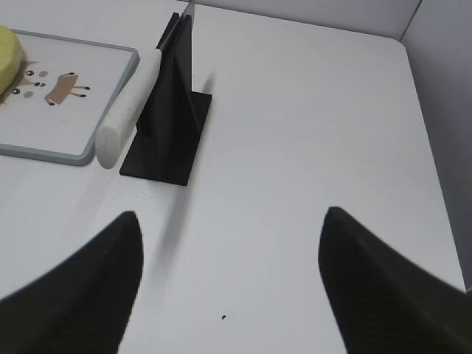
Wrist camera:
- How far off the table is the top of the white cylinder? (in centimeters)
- 14.8 centimetres.
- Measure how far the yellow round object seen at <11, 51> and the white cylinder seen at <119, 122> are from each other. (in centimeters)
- 31.3 centimetres.
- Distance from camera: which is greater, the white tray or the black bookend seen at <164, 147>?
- The white tray.
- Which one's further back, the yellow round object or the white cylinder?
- The yellow round object.
